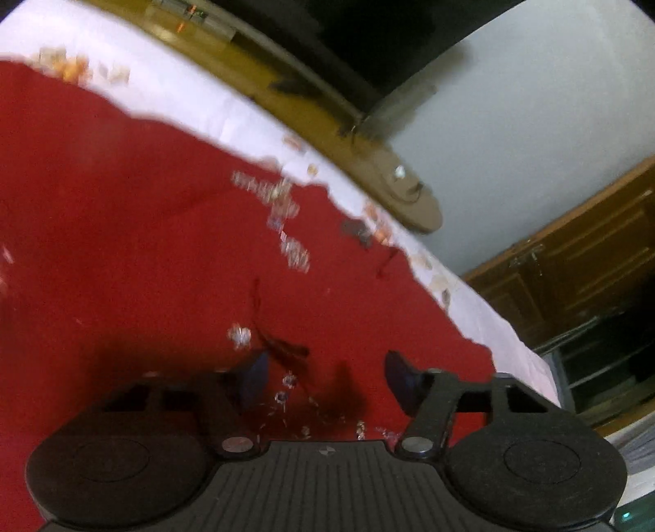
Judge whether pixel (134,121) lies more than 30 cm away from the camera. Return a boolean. false
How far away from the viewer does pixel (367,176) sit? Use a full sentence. Pixel (367,176) has a depth from the camera of 70.8 cm.
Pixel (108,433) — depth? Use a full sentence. The depth of pixel (108,433) is 5.2 cm.
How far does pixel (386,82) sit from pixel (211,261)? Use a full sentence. The direct distance between pixel (211,261) and pixel (386,82) works out to 69.9 cm.
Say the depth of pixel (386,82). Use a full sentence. In this image, the depth of pixel (386,82) is roughly 62.8 cm.
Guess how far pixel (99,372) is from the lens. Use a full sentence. From the lens, pixel (99,372) is about 9.2 cm away.
